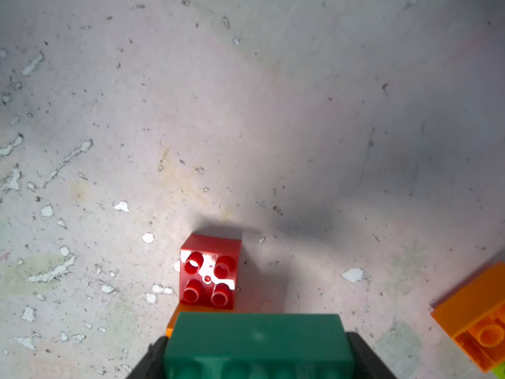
Question: The orange brick located at x=500, y=313: which way does the dark green lego brick located at x=247, y=364 have to move to get there, right or left?
Answer: right

Question: Seen from the camera, does the dark green lego brick located at x=247, y=364 have to move closer or farther to get over to the orange brick located at x=500, y=313?
Answer: farther

Question: With the dark green lego brick located at x=247, y=364 as the destination, does the red plastic brick located at x=208, y=253 travel closer to the camera or farther from the camera?
Answer: closer

Question: To get to the orange brick located at x=500, y=313 in this view, which way must the red plastic brick located at x=208, y=253 slide, left or right?
Answer: right

Question: On the screen, to get to the dark green lego brick located at x=247, y=364, which vertical direction does the red plastic brick located at x=208, y=253 need to take?
Answer: down

